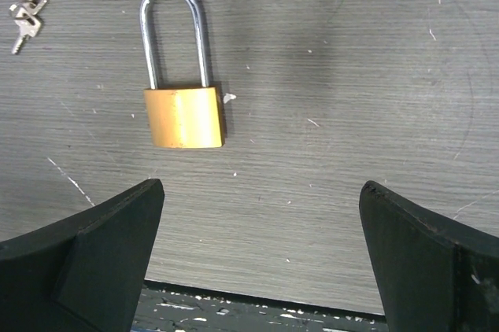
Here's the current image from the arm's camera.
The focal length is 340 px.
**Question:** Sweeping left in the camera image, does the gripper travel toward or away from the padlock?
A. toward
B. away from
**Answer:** A

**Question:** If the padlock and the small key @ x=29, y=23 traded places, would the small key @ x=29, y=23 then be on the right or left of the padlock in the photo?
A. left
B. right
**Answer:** B

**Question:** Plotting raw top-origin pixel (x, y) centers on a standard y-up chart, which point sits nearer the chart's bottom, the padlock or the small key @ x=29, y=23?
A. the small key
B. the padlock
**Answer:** A

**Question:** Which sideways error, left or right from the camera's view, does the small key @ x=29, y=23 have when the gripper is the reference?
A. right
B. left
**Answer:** B

